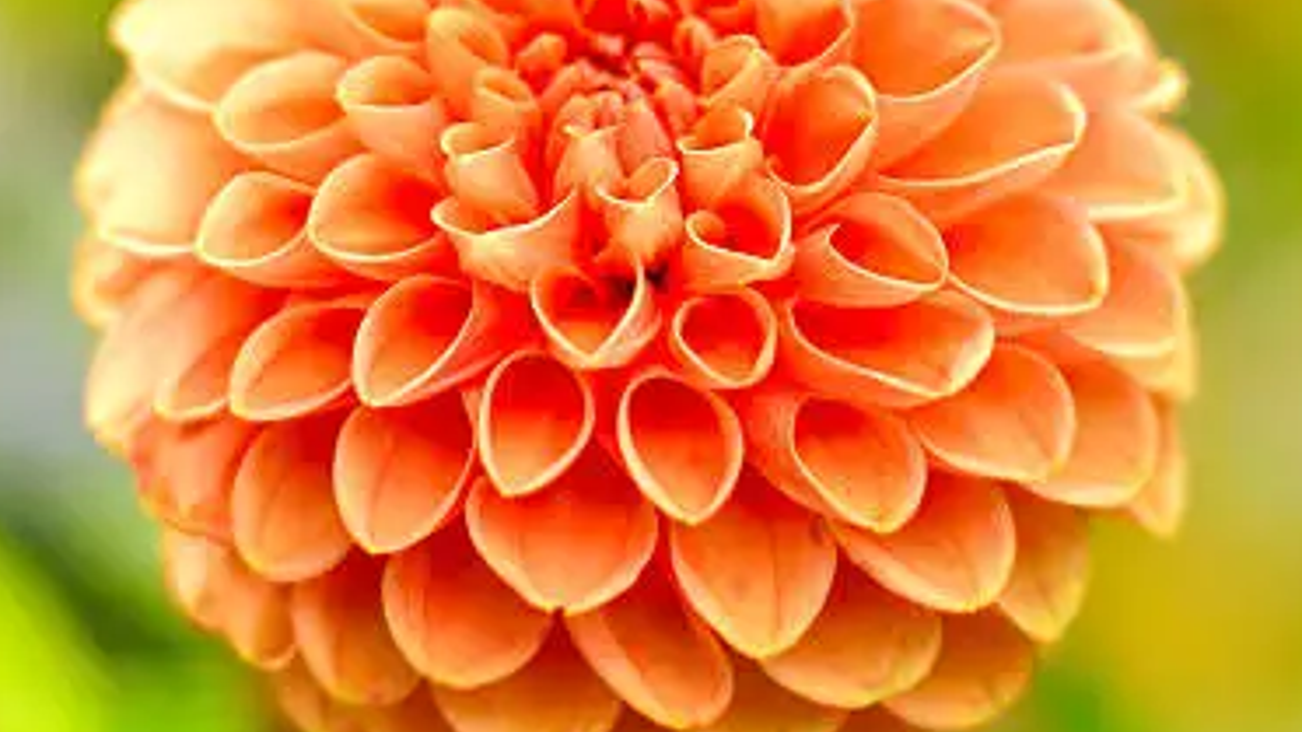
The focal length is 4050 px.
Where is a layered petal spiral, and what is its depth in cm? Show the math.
Pixel: (645, 267)
Edges: (120, 99), (1181, 457)
Size in pixels = √((1181 − 120)² + (457 − 99)²) = 1120 px
Actual size ≈ 8.1 cm
Depth = focal length × actual size ÷ size in pixels = 4050 × 8.1 ÷ 1120 = 29.3 cm
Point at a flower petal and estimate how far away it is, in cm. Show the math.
Pixel: (887, 348)
Edges: (785, 351), (992, 344)
Size in pixels = √((992 − 785)² + (351 − 344)²) = 207 px
Actual size ≈ 1.5 cm
Depth = focal length × actual size ÷ size in pixels = 4050 × 1.5 ÷ 207 = 29.3 cm
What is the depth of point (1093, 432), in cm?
29.6
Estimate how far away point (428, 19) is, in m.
0.29
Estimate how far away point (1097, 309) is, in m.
0.30
